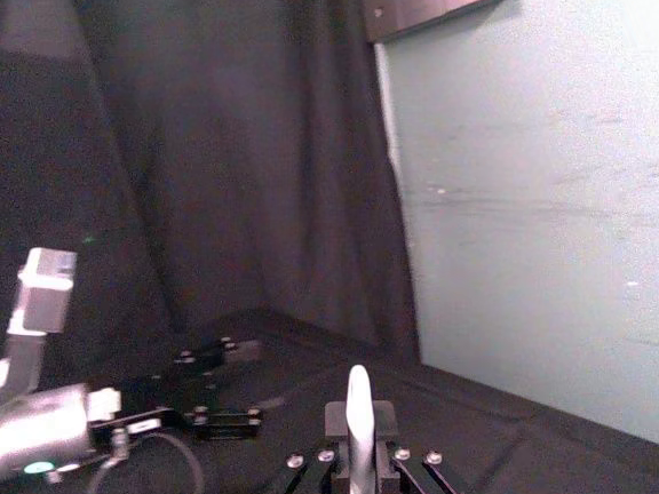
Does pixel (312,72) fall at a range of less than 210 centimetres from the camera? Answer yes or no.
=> Yes
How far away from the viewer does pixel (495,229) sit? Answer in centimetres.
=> Roughly 80.8 centimetres.
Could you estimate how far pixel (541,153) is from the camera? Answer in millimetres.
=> It's roughly 713 millimetres from the lens.
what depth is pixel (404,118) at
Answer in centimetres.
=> 89.3 centimetres, roughly.
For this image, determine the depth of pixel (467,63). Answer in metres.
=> Somewhere near 0.765 metres.
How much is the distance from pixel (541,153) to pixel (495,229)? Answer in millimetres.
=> About 155 millimetres, straight-line.
